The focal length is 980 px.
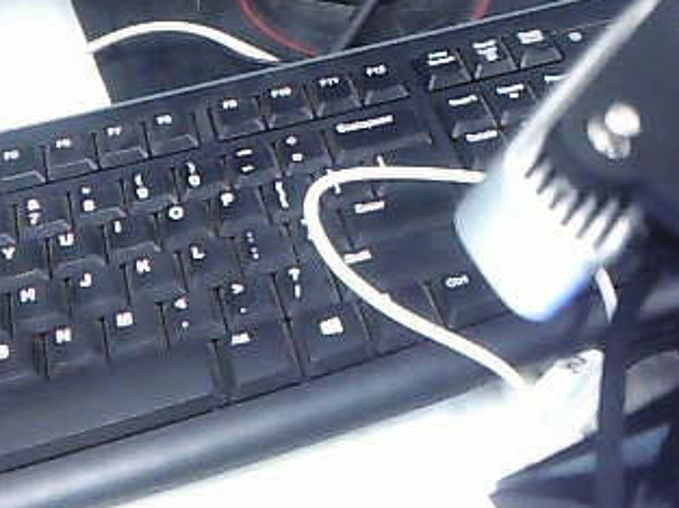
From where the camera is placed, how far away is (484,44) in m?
0.39

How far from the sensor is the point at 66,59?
43.2cm

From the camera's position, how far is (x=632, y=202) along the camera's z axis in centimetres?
14.9

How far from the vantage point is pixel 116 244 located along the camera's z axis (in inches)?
13.04

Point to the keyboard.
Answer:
(35, 322)

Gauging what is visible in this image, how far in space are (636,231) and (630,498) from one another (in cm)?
6.8

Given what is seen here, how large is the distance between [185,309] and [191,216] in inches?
1.48

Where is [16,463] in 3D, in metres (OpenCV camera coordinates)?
(-0.094, 0.061, 0.292)

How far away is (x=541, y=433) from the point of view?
1.041ft

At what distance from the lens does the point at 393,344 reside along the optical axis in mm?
308

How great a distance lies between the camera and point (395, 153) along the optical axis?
35.2 cm

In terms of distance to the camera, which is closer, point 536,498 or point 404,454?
point 536,498

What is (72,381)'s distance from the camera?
0.992 ft

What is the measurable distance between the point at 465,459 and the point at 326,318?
0.06 meters

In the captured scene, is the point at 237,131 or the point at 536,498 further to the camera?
the point at 237,131

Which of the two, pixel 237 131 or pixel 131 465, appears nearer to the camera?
pixel 131 465

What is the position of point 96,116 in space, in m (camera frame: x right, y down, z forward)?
(-0.092, -0.052, 0.369)

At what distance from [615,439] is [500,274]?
0.234 ft
